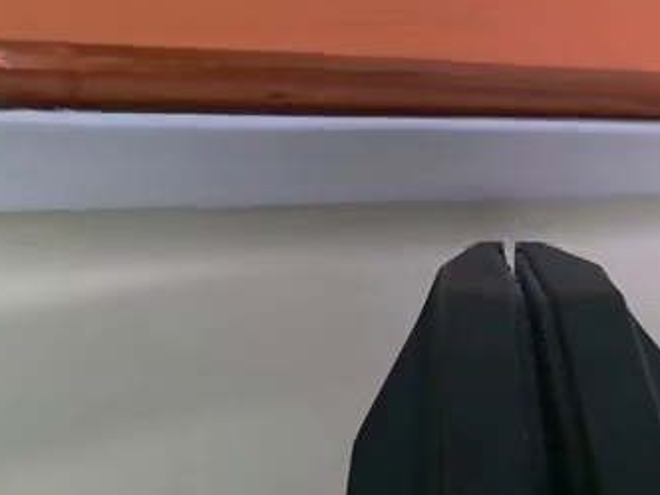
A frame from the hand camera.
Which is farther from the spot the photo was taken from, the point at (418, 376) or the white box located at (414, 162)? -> white box located at (414, 162)
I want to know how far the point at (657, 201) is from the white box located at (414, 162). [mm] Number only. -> 54
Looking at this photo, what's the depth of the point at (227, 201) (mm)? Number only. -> 115
